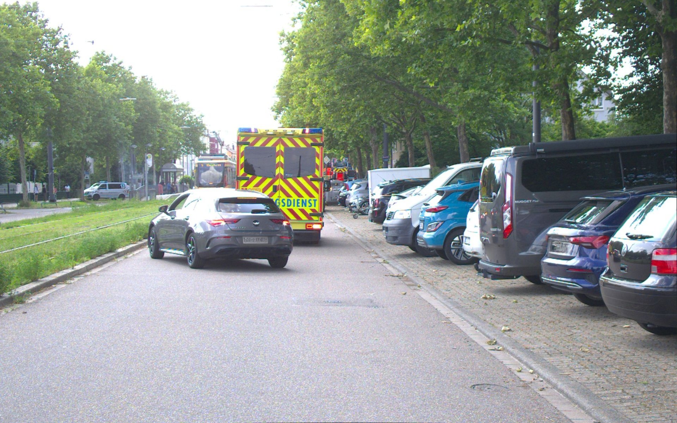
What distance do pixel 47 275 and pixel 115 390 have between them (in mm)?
8679

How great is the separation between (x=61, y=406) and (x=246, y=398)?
4.32 ft

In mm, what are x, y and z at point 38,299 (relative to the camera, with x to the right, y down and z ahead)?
(-3740, 1148, 15192)

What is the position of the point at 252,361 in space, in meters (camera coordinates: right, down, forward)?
(-0.74, 1.35, 10.63)

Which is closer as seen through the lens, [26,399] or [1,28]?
[26,399]

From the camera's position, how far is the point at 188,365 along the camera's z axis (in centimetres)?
1025

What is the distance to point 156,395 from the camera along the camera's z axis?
880 cm

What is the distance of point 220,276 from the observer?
64.9ft

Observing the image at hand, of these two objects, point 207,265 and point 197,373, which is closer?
point 197,373

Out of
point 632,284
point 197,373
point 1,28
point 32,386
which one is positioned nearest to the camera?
point 32,386

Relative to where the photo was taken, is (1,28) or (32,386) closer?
(32,386)

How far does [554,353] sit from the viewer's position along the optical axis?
10939 millimetres

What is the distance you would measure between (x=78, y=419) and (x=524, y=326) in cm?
646

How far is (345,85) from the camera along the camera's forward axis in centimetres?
5823

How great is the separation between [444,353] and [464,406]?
281 centimetres

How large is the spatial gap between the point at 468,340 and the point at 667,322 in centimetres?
245

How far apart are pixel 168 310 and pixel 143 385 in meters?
5.33

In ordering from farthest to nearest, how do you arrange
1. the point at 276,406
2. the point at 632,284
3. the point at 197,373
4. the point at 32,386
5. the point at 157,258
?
the point at 157,258 → the point at 632,284 → the point at 197,373 → the point at 32,386 → the point at 276,406

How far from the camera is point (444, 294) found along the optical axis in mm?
17183

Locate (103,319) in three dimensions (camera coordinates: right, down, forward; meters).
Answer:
(-2.59, 1.25, 13.46)

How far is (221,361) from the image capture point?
34.2 feet

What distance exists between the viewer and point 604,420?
8028 millimetres

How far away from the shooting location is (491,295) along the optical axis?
1690 cm
